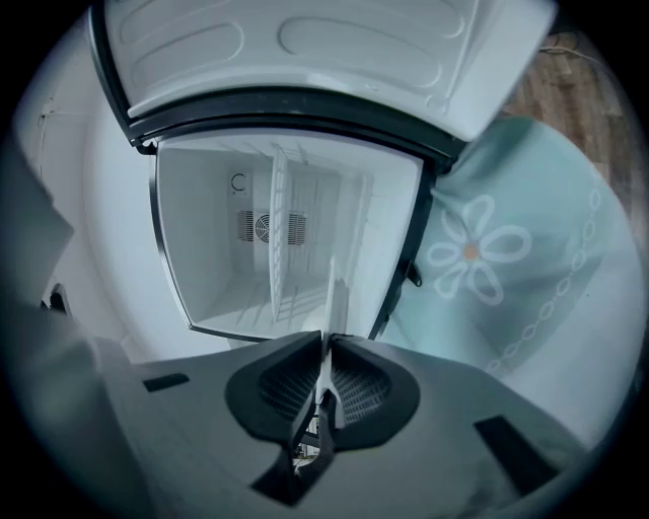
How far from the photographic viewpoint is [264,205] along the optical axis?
37.6cm

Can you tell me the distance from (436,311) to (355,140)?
0.864 ft

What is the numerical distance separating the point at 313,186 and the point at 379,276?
271 millimetres

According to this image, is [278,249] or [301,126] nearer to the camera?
[301,126]

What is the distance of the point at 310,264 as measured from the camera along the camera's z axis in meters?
0.458

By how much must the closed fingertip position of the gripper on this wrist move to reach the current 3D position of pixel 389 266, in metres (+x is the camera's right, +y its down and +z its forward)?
(0.118, -0.038, 0.149)

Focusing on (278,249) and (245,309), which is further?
(245,309)

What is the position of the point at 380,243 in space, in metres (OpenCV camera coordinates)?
(0.106, -0.027, 0.289)

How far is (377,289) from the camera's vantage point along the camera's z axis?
28.7 centimetres

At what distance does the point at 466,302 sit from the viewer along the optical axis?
0.145 metres

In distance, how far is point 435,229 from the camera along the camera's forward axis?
208 mm

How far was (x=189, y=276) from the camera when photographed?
0.252 metres

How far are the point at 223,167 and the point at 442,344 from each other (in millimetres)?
558

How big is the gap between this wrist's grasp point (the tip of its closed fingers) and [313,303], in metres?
0.308

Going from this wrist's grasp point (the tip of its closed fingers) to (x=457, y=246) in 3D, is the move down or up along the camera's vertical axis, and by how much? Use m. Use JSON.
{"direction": "up", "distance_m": 0.067}

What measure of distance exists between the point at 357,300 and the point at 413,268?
17.9 centimetres

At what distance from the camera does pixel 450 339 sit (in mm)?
159

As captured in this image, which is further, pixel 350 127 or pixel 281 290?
pixel 281 290

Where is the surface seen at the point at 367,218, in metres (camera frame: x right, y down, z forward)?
(0.099, -0.094, 0.356)

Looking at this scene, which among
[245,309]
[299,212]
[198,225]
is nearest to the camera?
[198,225]

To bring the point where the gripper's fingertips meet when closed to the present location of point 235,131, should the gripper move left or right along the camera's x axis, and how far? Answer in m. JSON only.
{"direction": "left", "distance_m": 0.105}

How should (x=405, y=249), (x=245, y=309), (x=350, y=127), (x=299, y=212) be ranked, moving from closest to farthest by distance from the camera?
(x=350, y=127)
(x=405, y=249)
(x=245, y=309)
(x=299, y=212)

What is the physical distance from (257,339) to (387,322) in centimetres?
29.2

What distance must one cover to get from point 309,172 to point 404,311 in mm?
381

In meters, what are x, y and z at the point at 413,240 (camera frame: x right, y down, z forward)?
(0.143, -0.028, 0.232)

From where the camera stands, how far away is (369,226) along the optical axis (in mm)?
343

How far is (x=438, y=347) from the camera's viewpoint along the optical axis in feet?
0.576
